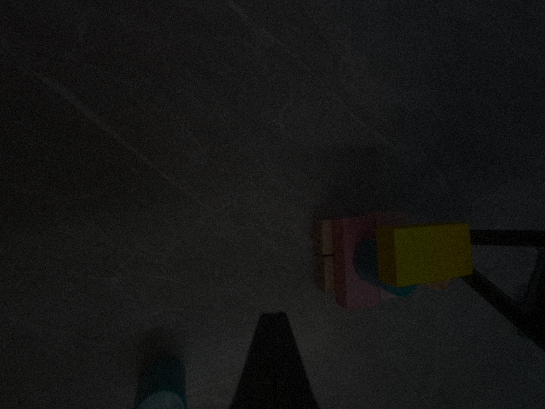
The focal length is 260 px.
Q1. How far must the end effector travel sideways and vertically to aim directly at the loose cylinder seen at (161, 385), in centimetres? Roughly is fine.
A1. left by 6, down by 7

